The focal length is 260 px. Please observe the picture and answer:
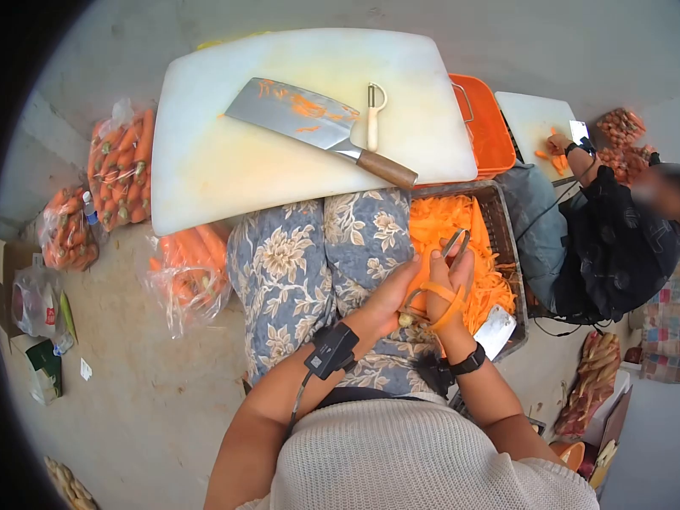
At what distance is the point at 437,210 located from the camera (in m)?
0.623

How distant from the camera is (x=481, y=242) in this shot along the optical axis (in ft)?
2.178

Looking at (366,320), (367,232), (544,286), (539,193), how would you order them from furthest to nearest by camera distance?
(544,286), (539,193), (367,232), (366,320)

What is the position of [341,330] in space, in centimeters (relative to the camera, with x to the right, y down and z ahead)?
(0.0, 8.6, 29.3)

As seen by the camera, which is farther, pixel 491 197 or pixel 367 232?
pixel 491 197

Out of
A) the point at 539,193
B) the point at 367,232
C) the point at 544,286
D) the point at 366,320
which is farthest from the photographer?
the point at 544,286

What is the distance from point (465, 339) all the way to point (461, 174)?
27.1cm

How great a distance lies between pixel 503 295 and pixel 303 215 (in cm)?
59.0

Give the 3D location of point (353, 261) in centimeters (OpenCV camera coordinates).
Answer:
(2.1, 1.1, 40.4)

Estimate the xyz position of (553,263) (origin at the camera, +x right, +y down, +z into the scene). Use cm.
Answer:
(62.2, 1.8, 58.3)

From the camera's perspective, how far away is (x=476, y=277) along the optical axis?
0.636 meters

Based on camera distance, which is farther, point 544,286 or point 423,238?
point 544,286

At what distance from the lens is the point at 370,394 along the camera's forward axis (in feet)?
1.080

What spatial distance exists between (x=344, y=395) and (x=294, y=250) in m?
0.225

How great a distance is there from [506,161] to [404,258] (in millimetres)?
447

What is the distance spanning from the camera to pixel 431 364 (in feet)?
1.099

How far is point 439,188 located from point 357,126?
0.301 metres

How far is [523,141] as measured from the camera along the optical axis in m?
0.639

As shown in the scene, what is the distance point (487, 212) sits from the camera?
0.671 metres

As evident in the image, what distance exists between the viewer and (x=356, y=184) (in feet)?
1.220

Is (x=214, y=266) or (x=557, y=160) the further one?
(x=557, y=160)

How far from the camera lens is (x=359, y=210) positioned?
398 mm

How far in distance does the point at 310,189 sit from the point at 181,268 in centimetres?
34.9
